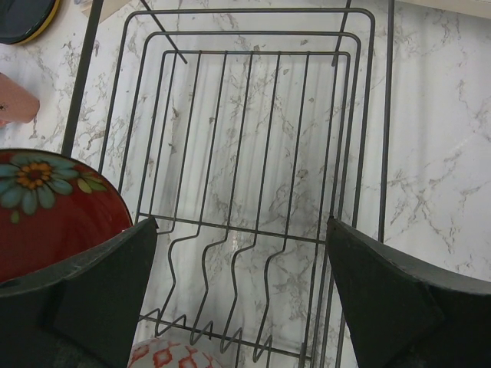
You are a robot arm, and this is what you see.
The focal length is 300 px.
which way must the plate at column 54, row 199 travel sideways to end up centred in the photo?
right
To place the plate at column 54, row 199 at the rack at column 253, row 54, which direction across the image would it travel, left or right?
right
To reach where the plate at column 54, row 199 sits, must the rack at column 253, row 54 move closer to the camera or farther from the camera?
closer
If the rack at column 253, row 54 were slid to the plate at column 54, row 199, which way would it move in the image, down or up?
down
